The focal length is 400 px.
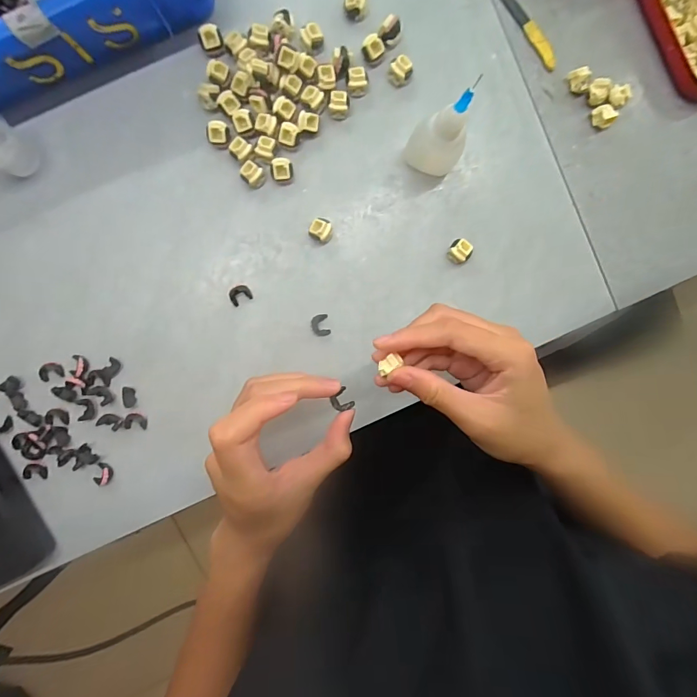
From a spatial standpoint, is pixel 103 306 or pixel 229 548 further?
pixel 103 306

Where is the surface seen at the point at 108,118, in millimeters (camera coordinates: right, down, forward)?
(-175, -168, 286)

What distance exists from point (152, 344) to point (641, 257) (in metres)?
0.38

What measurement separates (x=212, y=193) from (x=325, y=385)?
17.0cm

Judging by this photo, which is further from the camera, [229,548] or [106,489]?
[106,489]

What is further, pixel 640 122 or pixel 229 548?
pixel 640 122

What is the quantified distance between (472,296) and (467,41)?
0.19 metres

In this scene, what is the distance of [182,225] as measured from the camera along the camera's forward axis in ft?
0.95

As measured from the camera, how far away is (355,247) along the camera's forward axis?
0.973 feet

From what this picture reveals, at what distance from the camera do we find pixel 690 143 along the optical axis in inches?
11.84

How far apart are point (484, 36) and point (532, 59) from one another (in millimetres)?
39

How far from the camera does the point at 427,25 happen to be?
0.933 feet

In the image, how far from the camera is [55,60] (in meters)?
0.26

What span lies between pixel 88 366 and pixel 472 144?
12.97 inches

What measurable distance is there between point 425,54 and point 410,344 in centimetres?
22.3

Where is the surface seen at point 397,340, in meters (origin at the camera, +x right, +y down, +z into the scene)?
(0.028, -0.005, 0.230)

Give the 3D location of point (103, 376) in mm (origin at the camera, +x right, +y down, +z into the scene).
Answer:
(-181, 20, 294)

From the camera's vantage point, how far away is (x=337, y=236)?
0.973ft

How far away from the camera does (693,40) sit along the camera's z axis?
277mm

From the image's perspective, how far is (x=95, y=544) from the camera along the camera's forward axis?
30.5 centimetres

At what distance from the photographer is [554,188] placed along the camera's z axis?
0.974 feet
